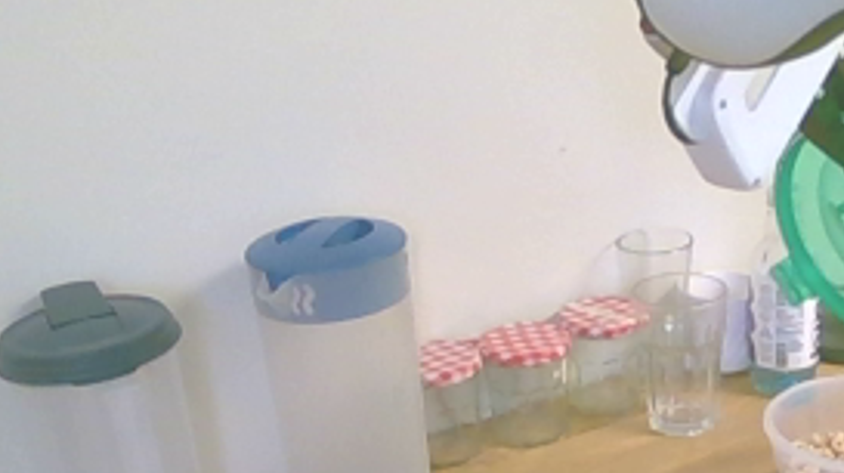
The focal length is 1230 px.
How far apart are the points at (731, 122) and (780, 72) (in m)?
0.047
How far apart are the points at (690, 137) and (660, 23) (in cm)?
14.8
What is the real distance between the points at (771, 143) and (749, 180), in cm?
2.5
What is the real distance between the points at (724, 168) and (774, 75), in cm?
5.8
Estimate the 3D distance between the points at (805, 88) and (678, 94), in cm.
9.2
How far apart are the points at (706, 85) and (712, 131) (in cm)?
2.5
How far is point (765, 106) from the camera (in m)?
0.680
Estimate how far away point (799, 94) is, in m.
0.697
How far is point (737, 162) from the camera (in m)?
0.676
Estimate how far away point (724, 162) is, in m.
0.673
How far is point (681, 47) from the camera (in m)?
0.536
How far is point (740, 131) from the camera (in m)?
0.671
